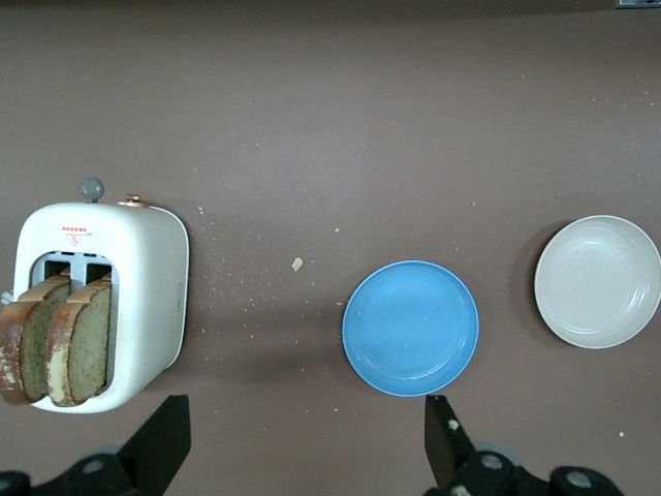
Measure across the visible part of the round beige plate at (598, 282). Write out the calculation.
Physical span ≈ 19.9 cm
Opposite edges: (597, 215), (597, 348)
Apparent span = 348 − 215 = 133 px
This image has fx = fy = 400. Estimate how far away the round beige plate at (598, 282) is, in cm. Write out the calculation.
Depth = focal length × physical span / apparent span = 400 × 19.9 / 133 = 59.8 cm
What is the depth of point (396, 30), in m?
0.56
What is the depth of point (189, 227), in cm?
56.6
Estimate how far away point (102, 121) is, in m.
0.55
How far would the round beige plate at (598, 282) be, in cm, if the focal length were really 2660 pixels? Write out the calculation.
Depth = focal length × physical span / apparent span = 2660 × 19.9 / 133 = 398.0 cm
